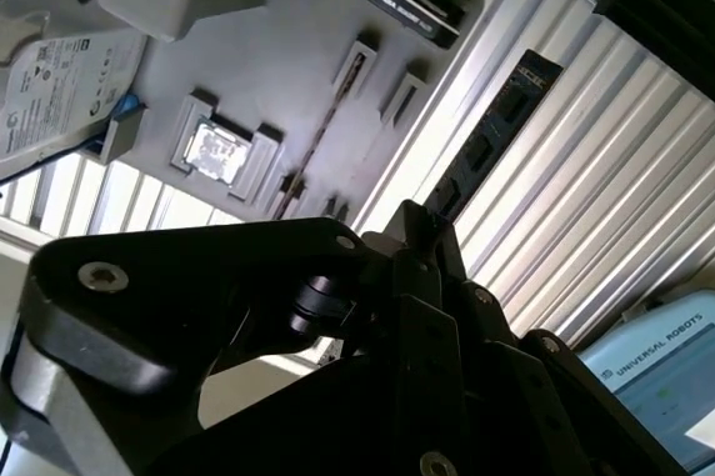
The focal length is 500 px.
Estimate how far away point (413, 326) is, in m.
0.09
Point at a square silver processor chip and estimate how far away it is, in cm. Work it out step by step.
Position in the image: (215, 151)
Endpoints: (191, 139), (243, 165)
Size in the image = √((243 − 191)² + (165 − 139)²) = 58 px
True size ≈ 3.7 cm
Depth = focal length × true size / size in the image = 500 × 3.7 / 58 = 31.9 cm
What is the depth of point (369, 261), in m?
0.11
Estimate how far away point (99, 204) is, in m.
0.37
